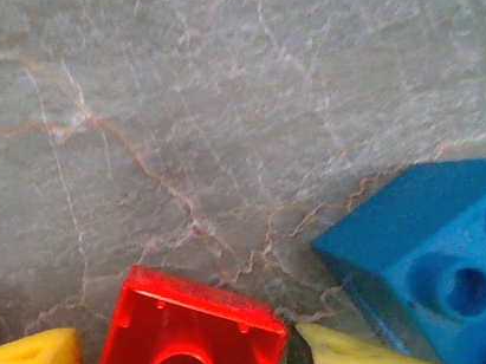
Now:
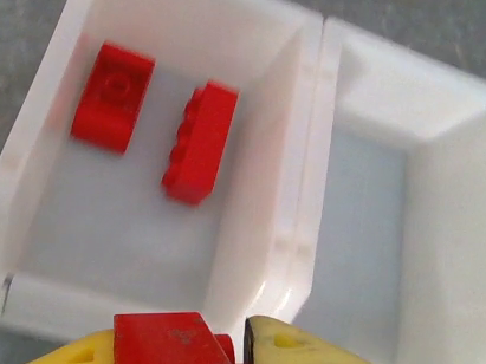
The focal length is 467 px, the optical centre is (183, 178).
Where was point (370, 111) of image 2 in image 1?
out of view
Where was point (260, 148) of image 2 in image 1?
out of view
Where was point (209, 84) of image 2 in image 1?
out of view
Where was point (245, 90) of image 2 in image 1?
out of view
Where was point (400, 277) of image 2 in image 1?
out of view
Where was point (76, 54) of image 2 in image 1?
out of view
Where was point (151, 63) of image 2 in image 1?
out of view
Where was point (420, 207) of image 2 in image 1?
out of view
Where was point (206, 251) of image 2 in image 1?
out of view
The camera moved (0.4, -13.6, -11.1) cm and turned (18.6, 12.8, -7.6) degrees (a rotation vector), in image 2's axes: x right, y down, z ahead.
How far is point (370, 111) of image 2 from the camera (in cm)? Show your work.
In image 1: out of view, so can't triangulate
Depth ≈ 28.6 cm
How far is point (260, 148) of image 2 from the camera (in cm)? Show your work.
In image 1: out of view, so can't triangulate
Depth ≈ 24.2 cm
